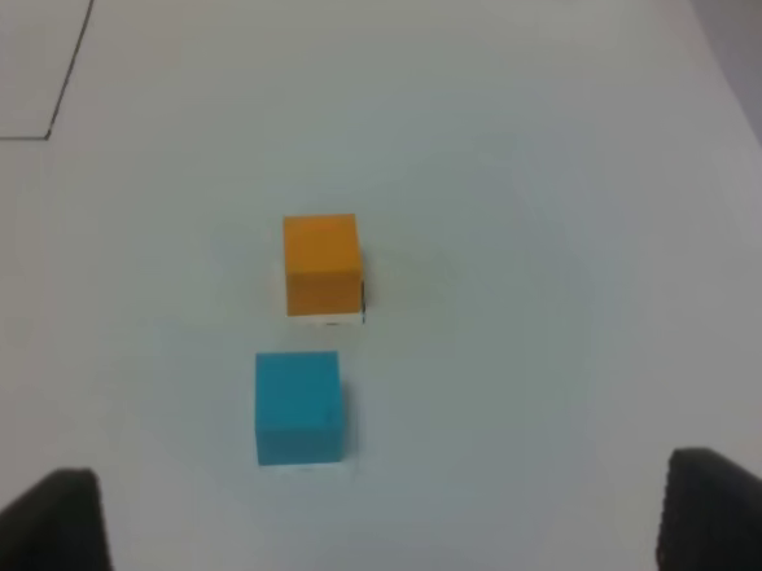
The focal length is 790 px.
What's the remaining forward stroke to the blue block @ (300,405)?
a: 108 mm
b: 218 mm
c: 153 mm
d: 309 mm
b
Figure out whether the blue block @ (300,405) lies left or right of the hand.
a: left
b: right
a
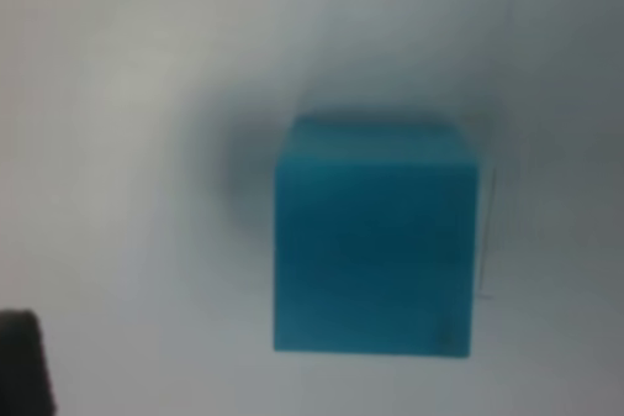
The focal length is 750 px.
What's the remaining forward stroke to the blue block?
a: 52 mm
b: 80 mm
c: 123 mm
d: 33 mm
d
